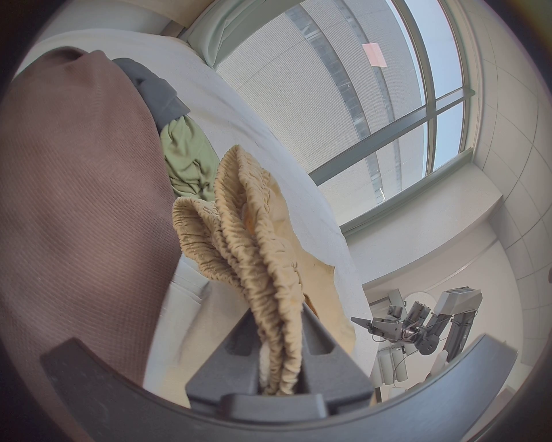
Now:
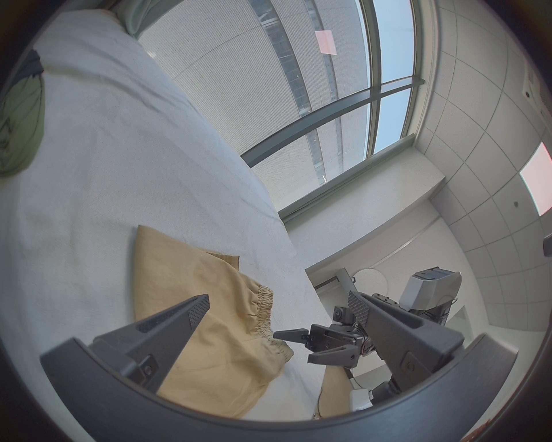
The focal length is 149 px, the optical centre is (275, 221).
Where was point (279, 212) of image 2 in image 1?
[341, 228]
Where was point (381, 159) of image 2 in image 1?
[441, 176]
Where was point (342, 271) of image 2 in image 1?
[395, 291]
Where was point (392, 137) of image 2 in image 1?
[451, 153]
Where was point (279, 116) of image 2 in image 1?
[343, 139]
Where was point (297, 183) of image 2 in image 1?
[358, 200]
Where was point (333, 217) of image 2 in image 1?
[392, 236]
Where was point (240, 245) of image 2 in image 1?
[327, 257]
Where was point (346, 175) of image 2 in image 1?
[406, 193]
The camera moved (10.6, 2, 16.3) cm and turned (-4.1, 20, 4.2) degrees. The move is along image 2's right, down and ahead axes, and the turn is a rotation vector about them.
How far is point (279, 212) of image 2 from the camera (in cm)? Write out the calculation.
In image 1: (341, 228)
Lens distortion: small
With the camera's turn undone = (341, 228) rotated by (4.1, -20, -4.2) degrees = (285, 214)
Shift in x = 285 - 279 = 6 px, too small to triangulate
Estimated depth ≈ 205.4 cm
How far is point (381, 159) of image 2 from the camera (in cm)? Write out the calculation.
In image 1: (441, 176)
Lens distortion: too large to triangulate
Estimated depth ≈ 184.9 cm
